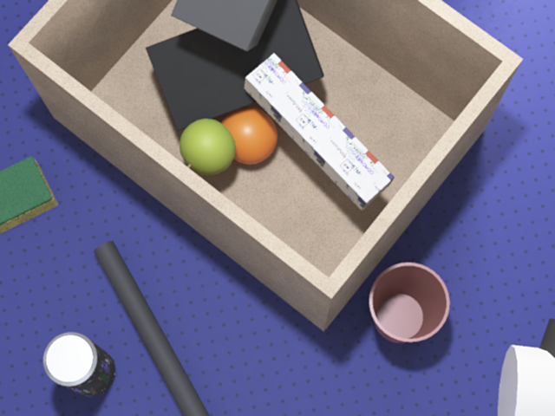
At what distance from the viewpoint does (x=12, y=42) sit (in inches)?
42.98

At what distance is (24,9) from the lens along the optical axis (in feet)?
4.390

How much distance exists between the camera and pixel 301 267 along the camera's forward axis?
1.035 metres

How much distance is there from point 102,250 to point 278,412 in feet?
0.861

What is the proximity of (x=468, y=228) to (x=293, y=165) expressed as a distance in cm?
21.1

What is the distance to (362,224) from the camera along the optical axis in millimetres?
1267

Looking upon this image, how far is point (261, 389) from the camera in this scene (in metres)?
1.226

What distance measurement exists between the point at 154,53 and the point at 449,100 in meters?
0.332

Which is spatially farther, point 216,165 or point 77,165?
point 77,165

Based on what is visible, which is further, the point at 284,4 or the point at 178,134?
the point at 178,134

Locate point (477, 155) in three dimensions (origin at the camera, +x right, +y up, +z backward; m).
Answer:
(0.230, 0.060, -1.289)

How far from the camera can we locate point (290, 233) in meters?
1.265

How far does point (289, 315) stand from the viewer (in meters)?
1.245

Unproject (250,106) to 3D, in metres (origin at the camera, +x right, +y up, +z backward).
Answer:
(-0.031, 0.114, -1.253)

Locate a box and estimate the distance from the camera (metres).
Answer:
[223,68], 1.213 metres

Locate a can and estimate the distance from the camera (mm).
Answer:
(79, 364), 1100 mm

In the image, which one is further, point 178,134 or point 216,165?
point 178,134

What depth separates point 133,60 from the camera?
1318 millimetres

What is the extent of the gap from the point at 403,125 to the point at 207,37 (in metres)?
0.253
